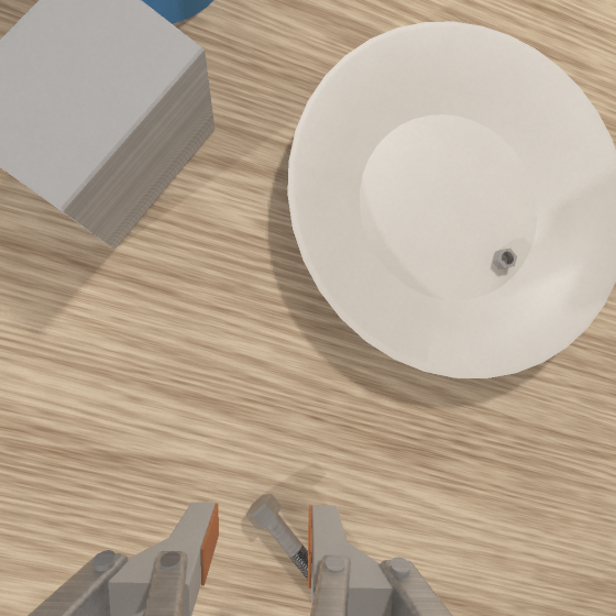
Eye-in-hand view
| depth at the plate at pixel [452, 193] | 21.2 centimetres |
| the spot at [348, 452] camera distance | 19.6 centimetres |
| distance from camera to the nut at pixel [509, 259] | 21.1 centimetres |
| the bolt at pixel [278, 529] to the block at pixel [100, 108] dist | 17.7 centimetres |
